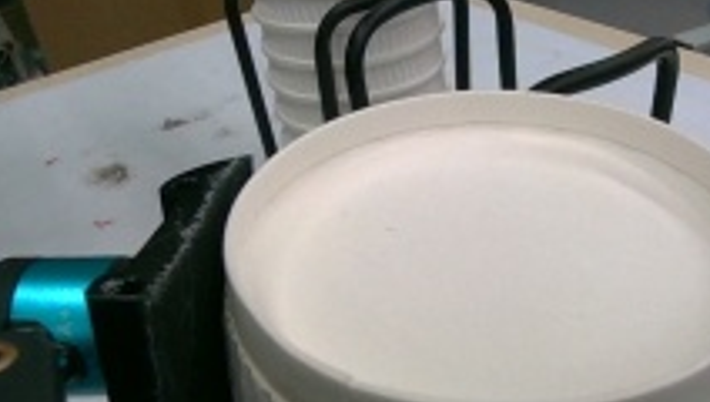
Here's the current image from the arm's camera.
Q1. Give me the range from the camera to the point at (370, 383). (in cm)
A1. 6.5 cm

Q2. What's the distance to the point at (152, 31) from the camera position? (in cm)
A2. 194.6 cm

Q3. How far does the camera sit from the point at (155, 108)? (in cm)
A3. 53.3 cm

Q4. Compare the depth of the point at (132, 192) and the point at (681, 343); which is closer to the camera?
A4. the point at (681, 343)

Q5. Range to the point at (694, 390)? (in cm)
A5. 6.3 cm

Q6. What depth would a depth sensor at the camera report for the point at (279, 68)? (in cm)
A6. 30.4 cm

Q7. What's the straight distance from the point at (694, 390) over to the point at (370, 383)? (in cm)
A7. 3.0 cm

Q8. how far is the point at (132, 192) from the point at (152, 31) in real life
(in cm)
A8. 161.6 cm

